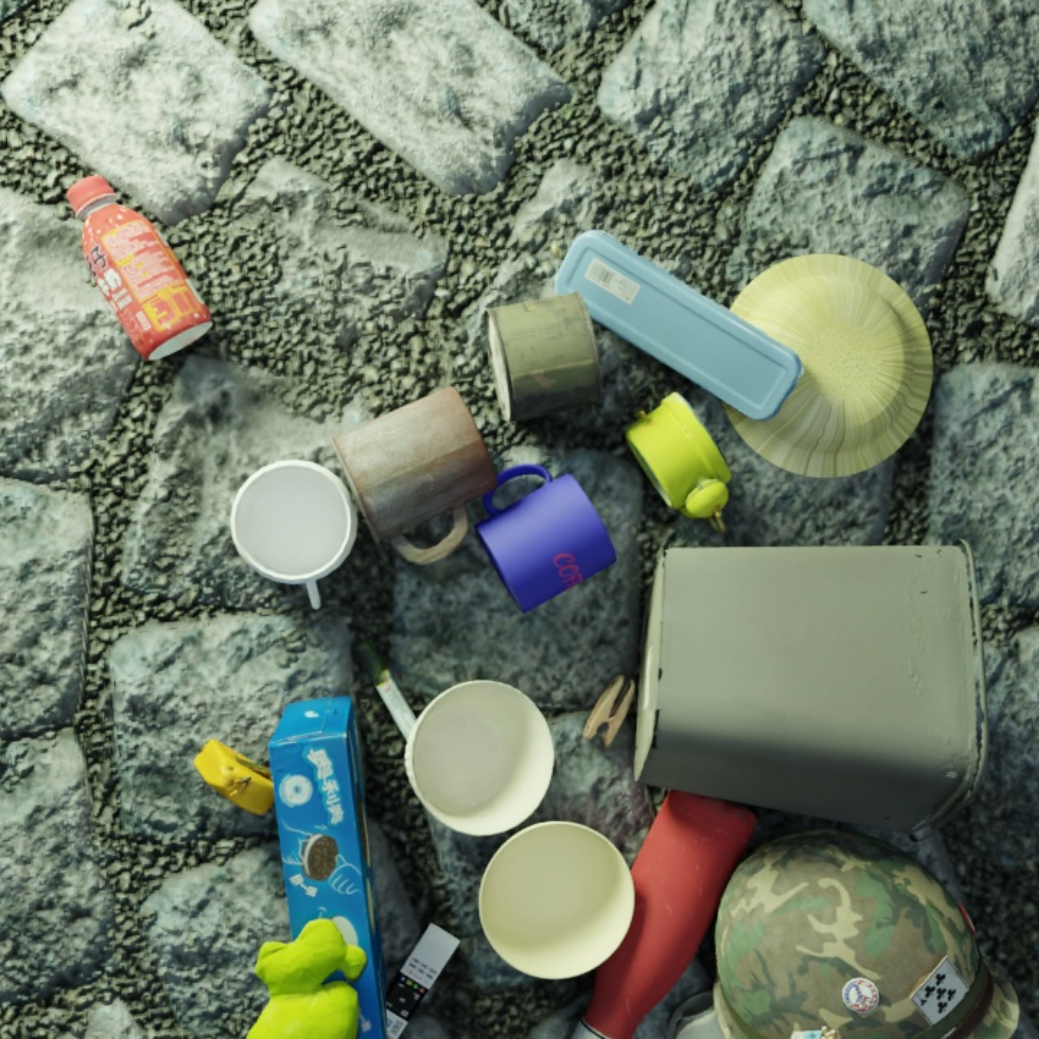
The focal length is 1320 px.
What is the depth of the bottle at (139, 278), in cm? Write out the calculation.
Endpoints: (81, 180), (183, 348)
Real span: about 14.9 cm
Span in the image = sqrt((183 - 81)^2 + (348 - 180)^2) = 197 px
Depth = focal length * real span / span in the image = 1320 * 14.9 / 197 = 99.8 cm
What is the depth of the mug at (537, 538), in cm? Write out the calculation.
Endpoints: (505, 469), (571, 587)
Real span: about 10.6 cm
Span in the image = sqrt((571 - 505)^2 + (587 - 469)^2) = 135 px
Depth = focal length * real span / span in the image = 1320 * 10.6 / 135 = 103.6 cm
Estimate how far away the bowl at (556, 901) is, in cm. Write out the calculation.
Endpoints: (556, 821), (556, 980)
Real span: about 12.3 cm
Span in the image = 980 - 821 = 159 px
Depth = focal length * real span / span in the image = 1320 * 12.3 / 159 = 102.1 cm
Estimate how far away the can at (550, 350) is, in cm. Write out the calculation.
Endpoints: (533, 299), (555, 413)
Real span: about 8.9 cm
Span in the image = sqrt((555 - 533)^2 + (413 - 299)^2) = 116 px
Depth = focal length * real span / span in the image = 1320 * 8.9 / 116 = 101.3 cm
